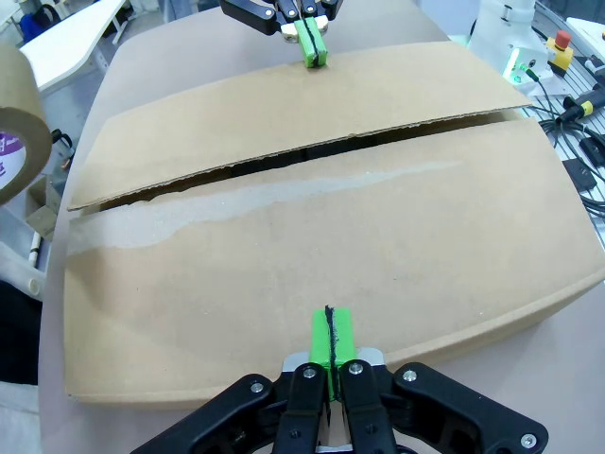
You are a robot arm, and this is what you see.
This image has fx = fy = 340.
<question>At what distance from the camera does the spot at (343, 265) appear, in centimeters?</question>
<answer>Approximately 17.4 cm.</answer>
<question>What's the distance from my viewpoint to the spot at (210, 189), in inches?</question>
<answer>Depth: 8.0 in.</answer>
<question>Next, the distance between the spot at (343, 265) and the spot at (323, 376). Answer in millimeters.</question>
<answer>It comes to 81 mm.</answer>
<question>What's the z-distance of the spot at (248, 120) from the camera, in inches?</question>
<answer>Somewhere near 9.0 in.</answer>
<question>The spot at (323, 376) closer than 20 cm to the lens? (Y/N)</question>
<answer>Y.</answer>
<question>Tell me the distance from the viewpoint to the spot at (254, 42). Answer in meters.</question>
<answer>About 0.483 m.</answer>
